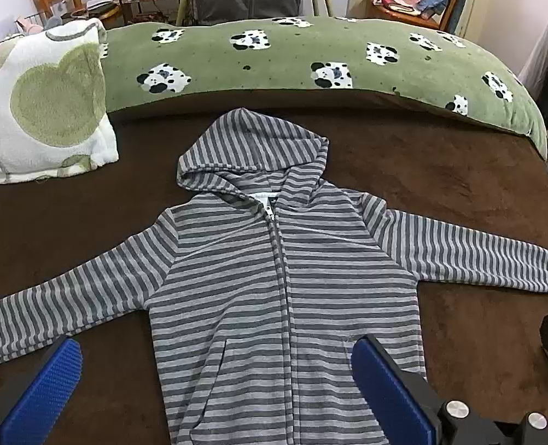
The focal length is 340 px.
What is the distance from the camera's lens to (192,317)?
0.483m

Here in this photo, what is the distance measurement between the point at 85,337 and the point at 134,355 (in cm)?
9.1

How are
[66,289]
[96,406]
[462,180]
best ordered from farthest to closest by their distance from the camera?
[462,180] → [66,289] → [96,406]

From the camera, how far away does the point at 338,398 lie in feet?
1.400

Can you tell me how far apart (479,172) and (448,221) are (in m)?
0.234

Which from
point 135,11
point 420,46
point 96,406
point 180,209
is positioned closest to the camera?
point 96,406

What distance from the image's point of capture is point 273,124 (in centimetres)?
71.9

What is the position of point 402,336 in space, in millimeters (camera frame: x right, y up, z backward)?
(212, -176, -491)

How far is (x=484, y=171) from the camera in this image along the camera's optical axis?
75.9cm

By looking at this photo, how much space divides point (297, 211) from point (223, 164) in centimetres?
17.2

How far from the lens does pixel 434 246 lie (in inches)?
23.73

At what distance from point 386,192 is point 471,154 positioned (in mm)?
347

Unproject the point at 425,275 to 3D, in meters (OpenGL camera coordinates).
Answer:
(0.277, -0.089, -0.560)

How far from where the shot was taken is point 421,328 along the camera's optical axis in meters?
0.509

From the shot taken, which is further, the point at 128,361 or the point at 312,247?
the point at 312,247

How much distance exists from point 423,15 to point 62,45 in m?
1.904

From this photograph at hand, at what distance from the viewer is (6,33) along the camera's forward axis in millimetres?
1015

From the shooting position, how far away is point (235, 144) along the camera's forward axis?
2.315ft

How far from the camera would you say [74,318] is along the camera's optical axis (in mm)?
457

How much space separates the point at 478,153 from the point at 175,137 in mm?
803

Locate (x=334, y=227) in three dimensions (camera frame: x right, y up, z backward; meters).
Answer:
(0.111, -0.009, -0.606)

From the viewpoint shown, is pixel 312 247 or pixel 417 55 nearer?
pixel 312 247

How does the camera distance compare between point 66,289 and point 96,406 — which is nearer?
point 96,406
